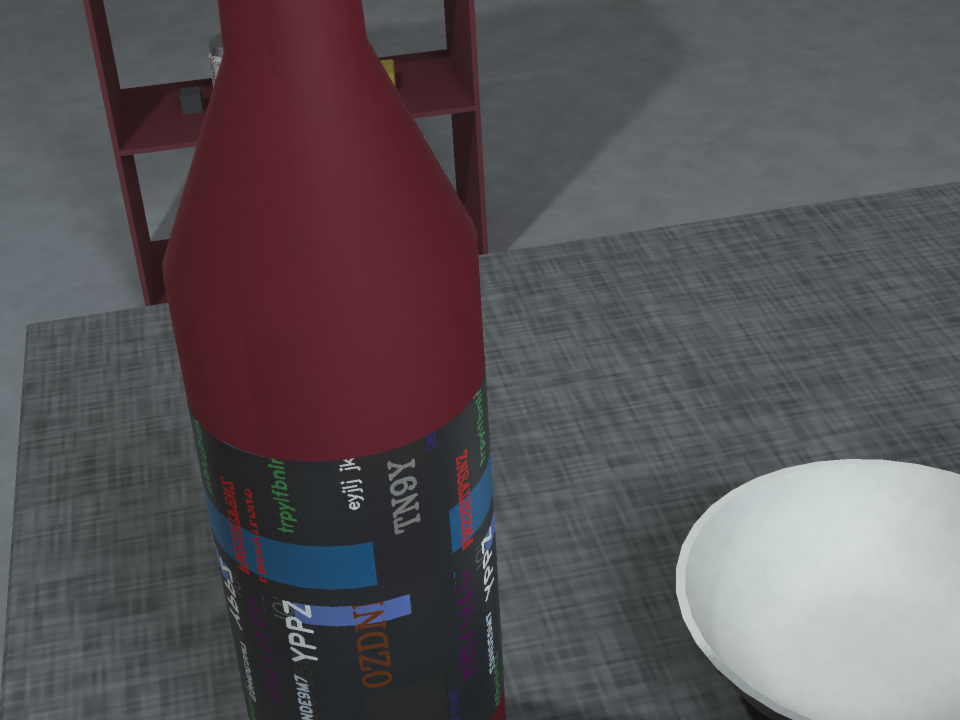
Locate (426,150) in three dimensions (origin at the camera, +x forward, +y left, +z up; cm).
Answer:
(34.3, 1.2, 4.8)

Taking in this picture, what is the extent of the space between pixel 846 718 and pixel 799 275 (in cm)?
28.3

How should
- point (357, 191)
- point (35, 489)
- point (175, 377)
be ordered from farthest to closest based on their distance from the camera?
point (175, 377) > point (35, 489) > point (357, 191)

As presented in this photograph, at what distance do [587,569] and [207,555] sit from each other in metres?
0.14

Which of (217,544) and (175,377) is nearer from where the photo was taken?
(217,544)

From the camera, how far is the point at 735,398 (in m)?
0.62

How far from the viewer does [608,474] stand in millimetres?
579

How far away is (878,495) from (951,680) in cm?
7.4

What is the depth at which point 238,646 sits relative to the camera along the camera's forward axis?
0.41m

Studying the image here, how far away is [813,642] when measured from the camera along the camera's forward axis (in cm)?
49.2

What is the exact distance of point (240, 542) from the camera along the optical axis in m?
0.37

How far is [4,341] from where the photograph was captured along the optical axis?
83.56 inches

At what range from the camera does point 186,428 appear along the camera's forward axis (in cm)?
62.0

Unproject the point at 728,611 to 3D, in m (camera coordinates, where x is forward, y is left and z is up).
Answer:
(0.492, -0.083, -0.084)

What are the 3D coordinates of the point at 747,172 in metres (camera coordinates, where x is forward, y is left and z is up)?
(2.449, -0.442, 0.310)

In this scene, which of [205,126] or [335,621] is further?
[335,621]

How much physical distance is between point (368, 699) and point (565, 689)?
0.373 ft

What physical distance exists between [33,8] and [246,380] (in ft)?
10.55

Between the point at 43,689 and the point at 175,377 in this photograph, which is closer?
the point at 43,689

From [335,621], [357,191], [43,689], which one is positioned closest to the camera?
[357,191]

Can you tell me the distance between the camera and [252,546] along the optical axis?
14.51 inches

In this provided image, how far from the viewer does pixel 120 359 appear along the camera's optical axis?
0.67m

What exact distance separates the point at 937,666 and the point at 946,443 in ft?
0.42
